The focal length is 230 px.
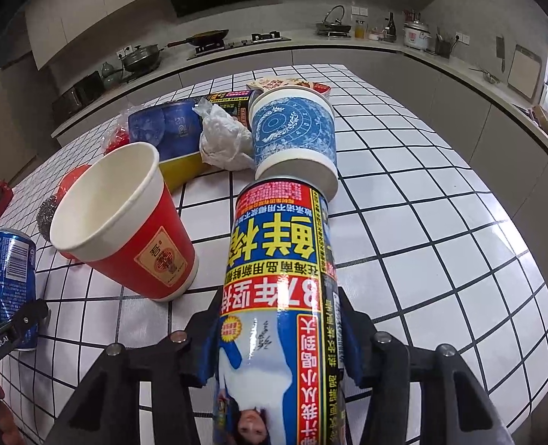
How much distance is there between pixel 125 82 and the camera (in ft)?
4.42

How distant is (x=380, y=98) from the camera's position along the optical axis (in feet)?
0.99

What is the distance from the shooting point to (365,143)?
21.7 cm

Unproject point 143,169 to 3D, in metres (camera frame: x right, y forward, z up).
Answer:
(-0.070, 0.107, 0.029)

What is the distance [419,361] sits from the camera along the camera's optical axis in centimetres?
6.0

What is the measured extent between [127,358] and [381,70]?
6.536ft

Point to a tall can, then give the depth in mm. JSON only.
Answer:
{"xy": [280, 275], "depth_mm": 85}

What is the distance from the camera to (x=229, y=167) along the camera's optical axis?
19.2 centimetres

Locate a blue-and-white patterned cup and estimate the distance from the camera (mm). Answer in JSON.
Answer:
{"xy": [294, 136], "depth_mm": 133}

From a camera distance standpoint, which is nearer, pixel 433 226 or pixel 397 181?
pixel 433 226

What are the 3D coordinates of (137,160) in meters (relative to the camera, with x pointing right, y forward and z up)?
(-0.075, 0.107, 0.035)

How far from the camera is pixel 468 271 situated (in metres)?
0.12

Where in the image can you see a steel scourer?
(46, 215)

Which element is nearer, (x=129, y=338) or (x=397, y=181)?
(x=129, y=338)

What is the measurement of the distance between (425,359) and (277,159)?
0.401 feet

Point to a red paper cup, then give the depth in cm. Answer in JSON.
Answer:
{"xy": [127, 222], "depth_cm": 7.9}

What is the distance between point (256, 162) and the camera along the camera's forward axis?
14.6 centimetres

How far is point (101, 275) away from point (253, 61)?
1583mm

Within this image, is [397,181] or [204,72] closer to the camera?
[397,181]

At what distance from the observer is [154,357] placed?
61mm

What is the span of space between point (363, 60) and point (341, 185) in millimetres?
1720
